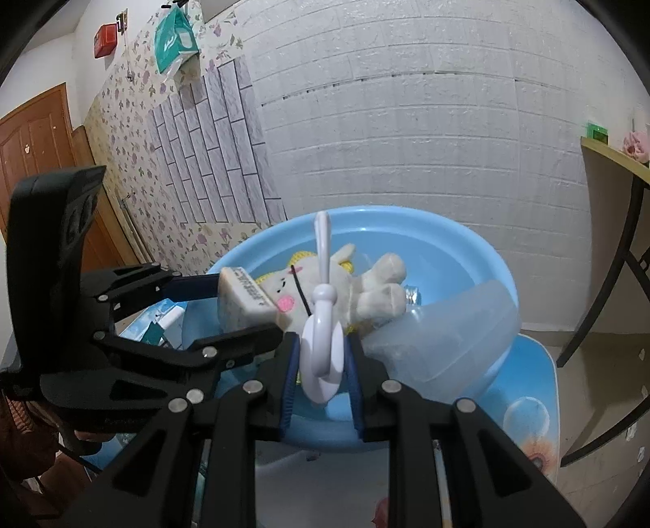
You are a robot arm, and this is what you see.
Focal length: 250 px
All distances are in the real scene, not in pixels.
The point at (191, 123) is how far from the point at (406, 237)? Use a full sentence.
Measured in 3D, the distance from the point at (406, 237) to the point at (191, 123) is 34.7 in.

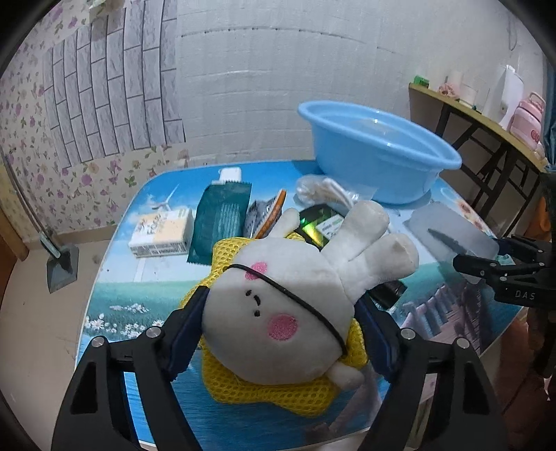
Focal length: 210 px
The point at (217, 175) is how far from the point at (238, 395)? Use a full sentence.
Measured in 3D, the distance from the point at (238, 395) to the point at (217, 175) is 11.1 in.

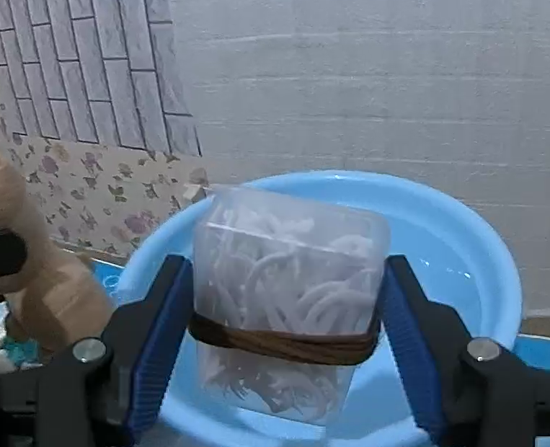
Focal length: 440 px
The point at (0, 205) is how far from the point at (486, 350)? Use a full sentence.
Measured in 3D, the distance from the point at (486, 350) to the point at (0, 205) is 6.6 in.

